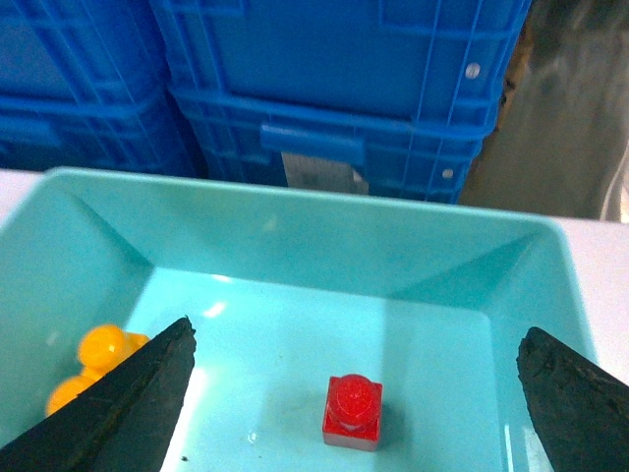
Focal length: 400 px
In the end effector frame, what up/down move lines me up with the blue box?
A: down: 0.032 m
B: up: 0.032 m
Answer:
B
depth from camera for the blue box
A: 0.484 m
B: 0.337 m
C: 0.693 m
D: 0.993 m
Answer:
B
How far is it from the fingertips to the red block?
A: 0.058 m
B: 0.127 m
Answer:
B
